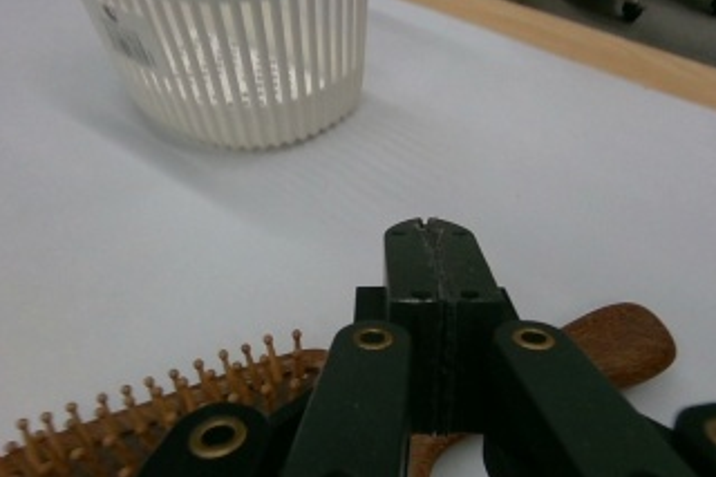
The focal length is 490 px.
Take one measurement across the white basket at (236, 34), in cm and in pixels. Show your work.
Real span: about 12.3 cm
Edge pixels: (112, 55), (363, 55)
Span in pixels = 363 - 112 = 251 px
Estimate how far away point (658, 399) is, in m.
0.179
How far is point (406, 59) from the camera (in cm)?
32.8
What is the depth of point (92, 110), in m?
0.280
